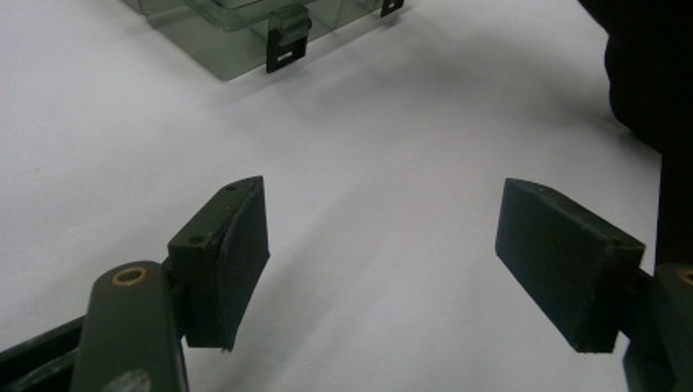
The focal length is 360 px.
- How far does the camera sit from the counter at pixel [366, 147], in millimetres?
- 187 mm
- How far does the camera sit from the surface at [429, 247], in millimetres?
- 163 mm
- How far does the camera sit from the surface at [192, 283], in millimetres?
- 67 mm
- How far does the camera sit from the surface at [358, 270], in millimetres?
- 147 mm
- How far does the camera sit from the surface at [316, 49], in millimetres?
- 222 mm
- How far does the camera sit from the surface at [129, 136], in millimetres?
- 152 mm
